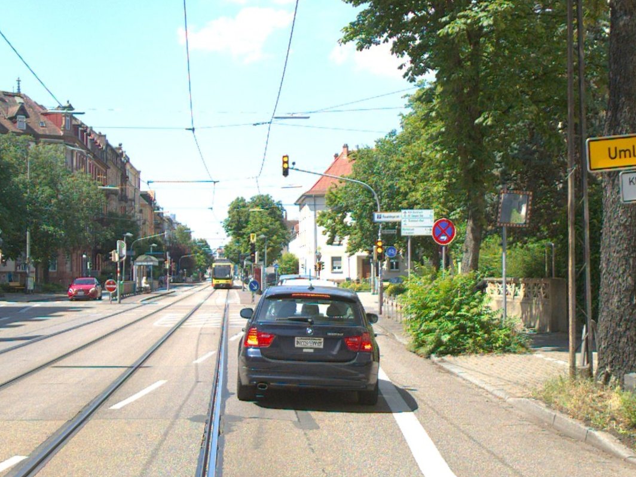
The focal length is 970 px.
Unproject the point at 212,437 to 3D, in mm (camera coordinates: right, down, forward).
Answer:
(-1044, 1872, 9461)

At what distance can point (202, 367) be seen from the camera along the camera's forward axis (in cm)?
1638

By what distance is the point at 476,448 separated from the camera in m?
9.34

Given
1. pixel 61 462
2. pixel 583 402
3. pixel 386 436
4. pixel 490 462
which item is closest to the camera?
pixel 61 462

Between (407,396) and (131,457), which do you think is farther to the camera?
(407,396)

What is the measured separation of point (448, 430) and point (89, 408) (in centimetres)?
421

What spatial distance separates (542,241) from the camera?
3140 centimetres

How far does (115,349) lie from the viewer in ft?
67.2

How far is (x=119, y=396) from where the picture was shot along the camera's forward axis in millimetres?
12505

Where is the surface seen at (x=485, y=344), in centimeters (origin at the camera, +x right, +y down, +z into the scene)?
(349, 210, 2024)

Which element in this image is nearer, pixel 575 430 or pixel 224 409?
pixel 575 430

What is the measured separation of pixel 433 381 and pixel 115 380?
5044 millimetres

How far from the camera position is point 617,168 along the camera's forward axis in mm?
10698

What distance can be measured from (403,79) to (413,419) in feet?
44.8

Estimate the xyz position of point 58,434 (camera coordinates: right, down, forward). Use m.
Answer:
(-2.58, 1.86, 9.47)

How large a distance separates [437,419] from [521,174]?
1565 cm

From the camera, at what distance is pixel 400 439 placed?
9410 millimetres

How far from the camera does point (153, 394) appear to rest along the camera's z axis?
41.7ft

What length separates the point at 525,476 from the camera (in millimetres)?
7951

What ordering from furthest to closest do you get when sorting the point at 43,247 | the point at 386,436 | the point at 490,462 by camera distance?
the point at 43,247, the point at 386,436, the point at 490,462

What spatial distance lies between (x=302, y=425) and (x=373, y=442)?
3.70 ft

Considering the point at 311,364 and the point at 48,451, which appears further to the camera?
the point at 311,364

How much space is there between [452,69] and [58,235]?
61976mm
